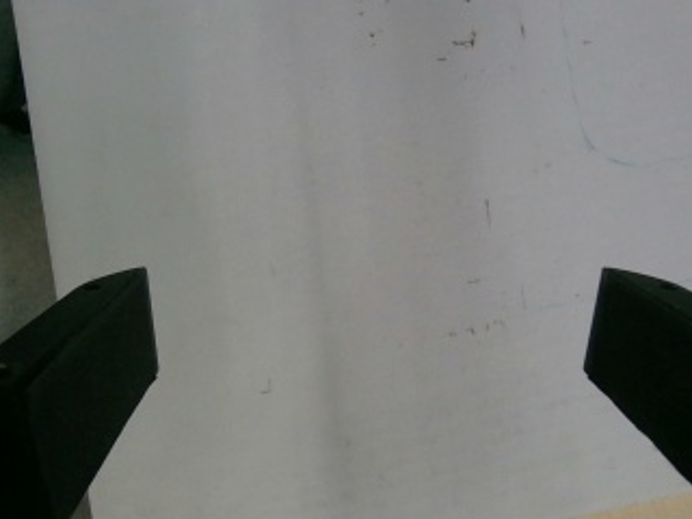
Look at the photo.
Question: am i right that the spot at pixel (44,494) is further from camera than the spot at pixel (44,260)
Write 1 for yes and 0 for no.
Answer: 0

Question: Work out how far the spot at pixel (143,487) is from the camera's viewpoint. Measure in inches. No need to be exact. Just the number.
Answer: 10

Question: am i right that the spot at pixel (72,230) is further from camera than the spot at pixel (654,52)
Write 1 for yes and 0 for no.
Answer: 0

Question: depth from camera for the spot at pixel (124,481)
Measure in inches. No need to be exact. Just the number.
Answer: 10

Question: Checking: how far is the spot at pixel (258,193) from my camera right now, in inches? No need to be exact. Just the number.
Answer: 10

Question: Not the pixel distance, the real one: how far is the spot at pixel (44,494) from the spot at pixel (124,481), in inches? No need to be exact. Just the number.
Answer: 8

Question: The spot at pixel (72,230) is how far from the spot at pixel (44,260), in inches? No need to be exact. Just the number.
Answer: 4

